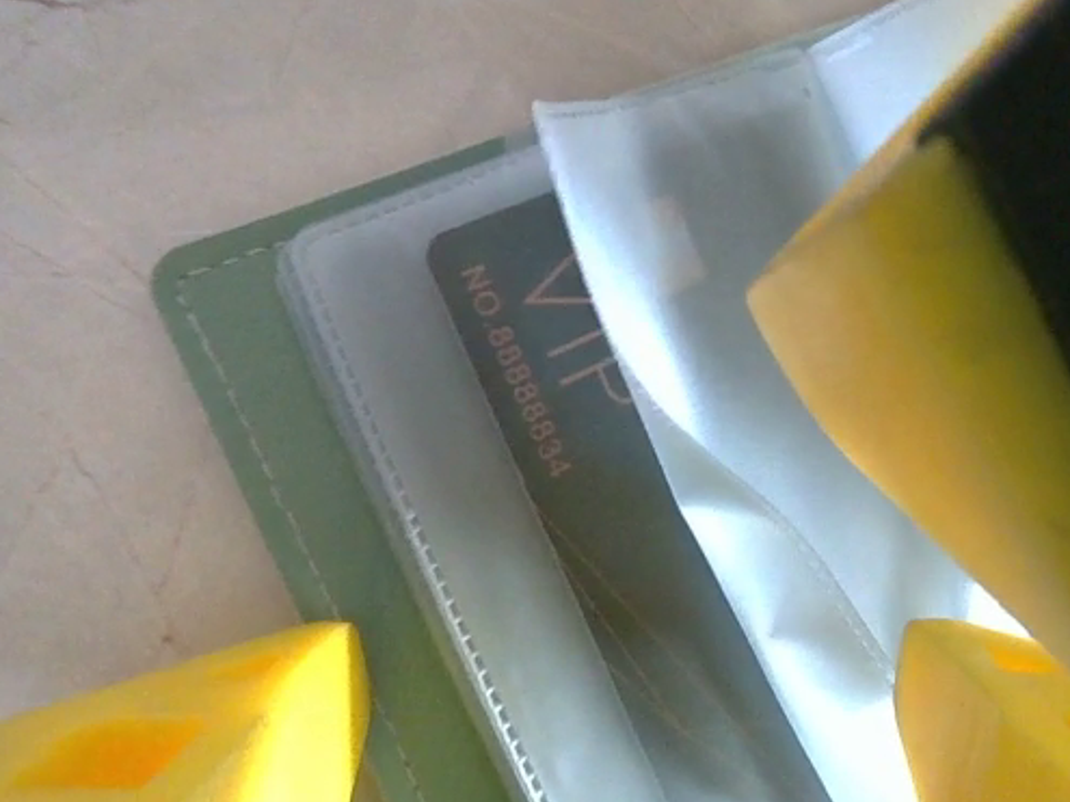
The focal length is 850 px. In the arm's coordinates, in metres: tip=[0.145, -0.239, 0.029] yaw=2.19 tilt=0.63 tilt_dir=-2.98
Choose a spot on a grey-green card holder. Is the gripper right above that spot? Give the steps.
Grey-green card holder: at (269, 452)
Going straight down, the gripper lands at: (601, 644)
Gap right in the image ≈ -0.039 m
Gap up in the image ≈ 0.023 m
Image right, in the arm's axes = (cos(yaw), sin(yaw)) = (cos(2.19), sin(2.19)) = (-0.580, 0.814)
Image up, in the arm's axes = (-sin(yaw), cos(yaw)) = (-0.814, -0.580)
Move = gap right · image right + gap up · image up = -0.039 · (-0.580, 0.814) + 0.023 · (-0.814, -0.580) = (0.004, -0.045) m
New position = tip + move = (0.145, -0.239) + (0.004, -0.045) = (0.149, -0.284) m
Distance to move = √(0.004² + (-0.045)²) = 0.045 m
Lined up (within 0.02 m)? 0.045 ≥ 0.02, so no
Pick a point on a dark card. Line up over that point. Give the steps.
Dark card: at (593, 517)
Going straight down, the gripper lands at: (601, 644)
Gap right in the image ≈ -0.002 m
Gap up in the image ≈ 0.015 m
Image right, in the arm's axes = (cos(yaw), sin(yaw)) = (cos(2.19), sin(2.19)) = (-0.580, 0.814)
Image up, in the arm's axes = (-sin(yaw), cos(yaw)) = (-0.814, -0.580)
Move = gap right · image right + gap up · image up = -0.002 · (-0.580, 0.814) + 0.015 · (-0.814, -0.580) = (-0.011, -0.010) m
New position = tip + move = (0.145, -0.239) + (-0.011, -0.010) = (0.134, -0.249) m
Distance to move = √((-0.011)² + (-0.010)²) = 0.015 m
Lined up already (within 0.02 m)? 0.015 < 0.02, so yes
